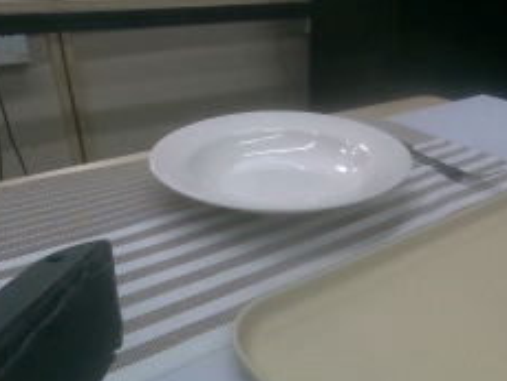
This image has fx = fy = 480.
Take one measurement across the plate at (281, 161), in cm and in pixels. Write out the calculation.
Physical span ≈ 20.9 cm
Opposite edges: (148, 161), (411, 161)
Apparent span = 411 - 148 = 263 px
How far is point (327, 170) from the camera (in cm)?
43.2
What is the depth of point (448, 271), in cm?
30.7
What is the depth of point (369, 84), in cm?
155.3
